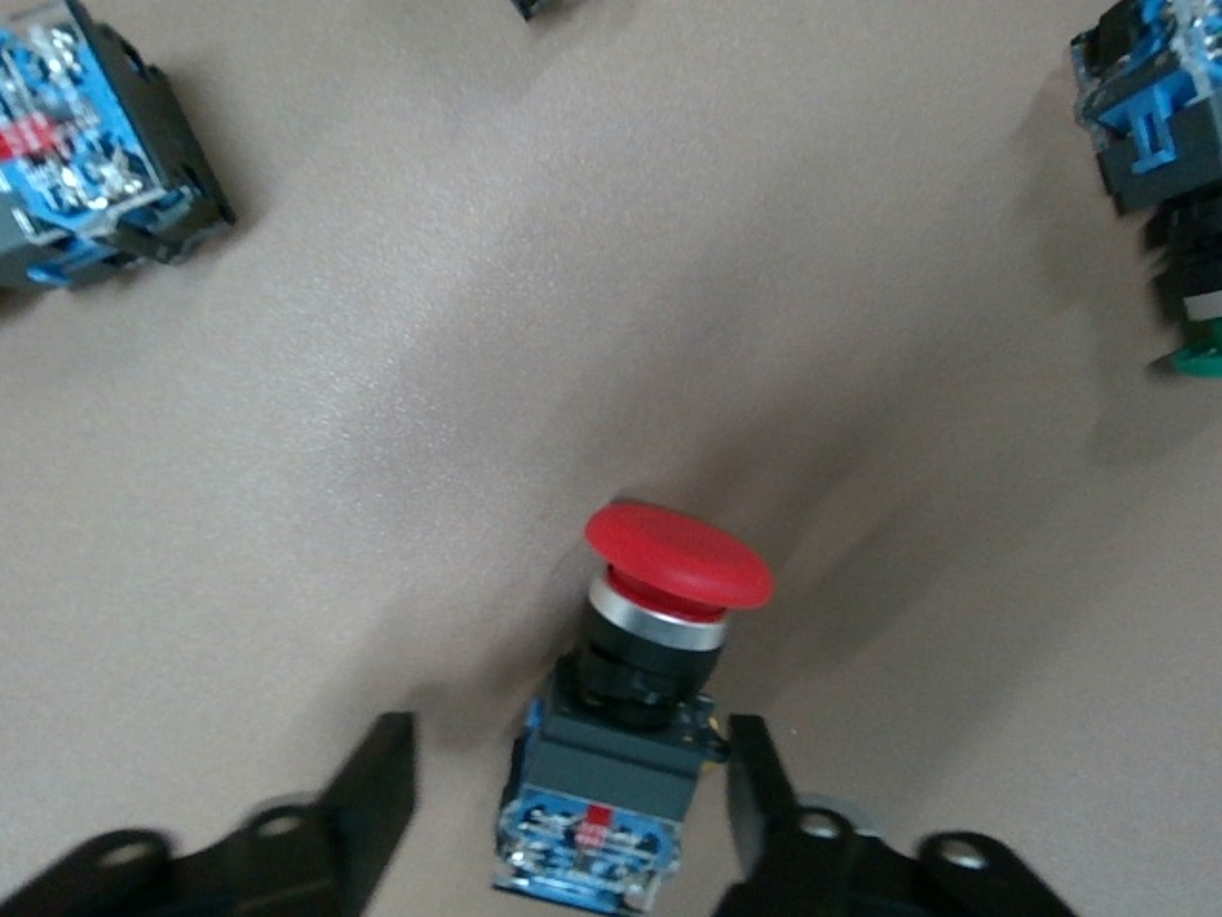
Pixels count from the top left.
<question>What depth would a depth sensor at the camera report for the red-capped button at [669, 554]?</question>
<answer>5.3 inches from the camera.</answer>
